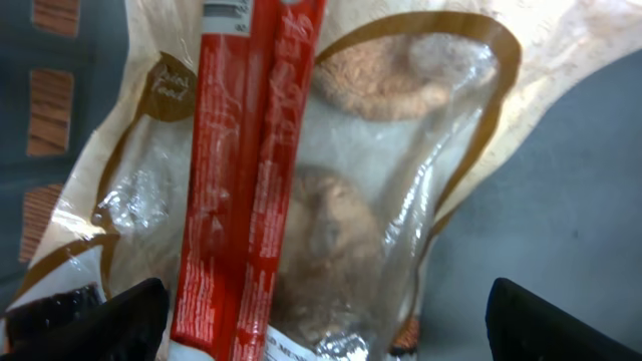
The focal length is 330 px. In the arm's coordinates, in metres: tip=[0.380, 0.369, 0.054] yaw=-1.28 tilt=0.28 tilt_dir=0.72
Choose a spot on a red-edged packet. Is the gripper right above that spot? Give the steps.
Red-edged packet: pixel (302, 14)
Where the gripper would land: (318, 296)
Error right in the image ≈ -0.005 m
Error up in the image ≈ 0.075 m
Image right, in the arm's axes = (cos(yaw), sin(yaw)) = (cos(-1.28), sin(-1.28)) = (0.287, -0.958)
Image up, in the arm's axes = (-sin(yaw), cos(yaw)) = (0.958, 0.287)
Move = error right × image right + error up × image up = -0.005 × (0.287, -0.958) + 0.075 × (0.958, 0.287) = (0.070, 0.026) m
New position = tip + move = (0.380, 0.369) + (0.070, 0.026) = (0.450, 0.395) m
Distance to move = √(0.070² + 0.026²) = 0.075 m
Lined up (within 0.02 m)? 0.075 ≥ 0.02, so no
